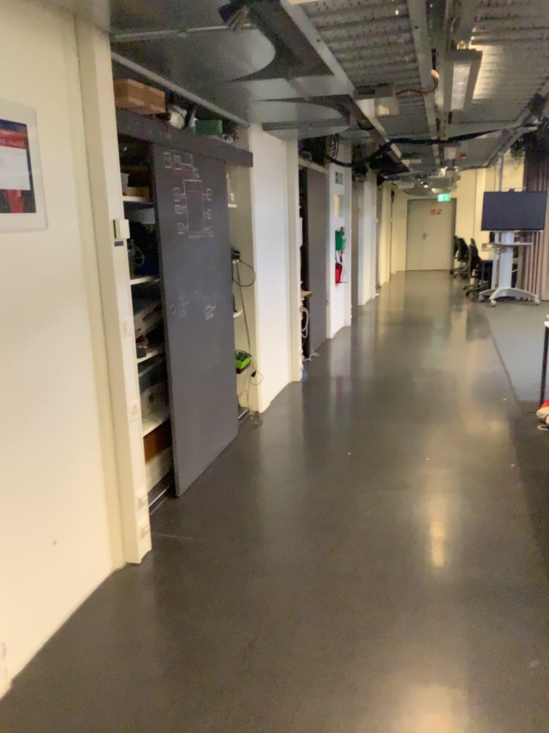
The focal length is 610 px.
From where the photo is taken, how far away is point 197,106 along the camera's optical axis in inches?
135

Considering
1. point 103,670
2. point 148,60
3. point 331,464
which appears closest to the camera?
point 103,670

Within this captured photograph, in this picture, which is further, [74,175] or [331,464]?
[331,464]

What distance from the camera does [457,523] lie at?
302 cm

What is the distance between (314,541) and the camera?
2.91 m

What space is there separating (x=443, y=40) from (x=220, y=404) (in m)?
2.51

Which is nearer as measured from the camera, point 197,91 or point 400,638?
point 400,638

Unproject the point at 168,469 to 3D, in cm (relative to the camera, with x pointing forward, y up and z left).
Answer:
(355, -62, 63)

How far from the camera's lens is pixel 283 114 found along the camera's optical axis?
12.6 ft

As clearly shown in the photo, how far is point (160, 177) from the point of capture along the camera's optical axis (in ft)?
9.91

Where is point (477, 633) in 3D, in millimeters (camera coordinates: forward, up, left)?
(2232, -986, -743)

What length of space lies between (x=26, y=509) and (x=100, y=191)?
1247 millimetres

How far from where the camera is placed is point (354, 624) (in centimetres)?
230

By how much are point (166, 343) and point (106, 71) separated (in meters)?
1.36

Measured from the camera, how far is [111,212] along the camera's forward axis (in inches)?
97.0

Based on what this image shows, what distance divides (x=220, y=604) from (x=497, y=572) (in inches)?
46.8

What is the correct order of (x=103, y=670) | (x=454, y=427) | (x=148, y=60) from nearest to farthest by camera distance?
1. (x=103, y=670)
2. (x=148, y=60)
3. (x=454, y=427)

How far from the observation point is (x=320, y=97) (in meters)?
3.42

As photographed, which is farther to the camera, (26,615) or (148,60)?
(148,60)

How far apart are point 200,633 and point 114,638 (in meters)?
0.32

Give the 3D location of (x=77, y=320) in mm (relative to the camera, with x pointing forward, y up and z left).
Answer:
(2395, 172, 783)

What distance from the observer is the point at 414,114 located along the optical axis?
11.8ft

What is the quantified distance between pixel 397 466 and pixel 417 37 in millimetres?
2400
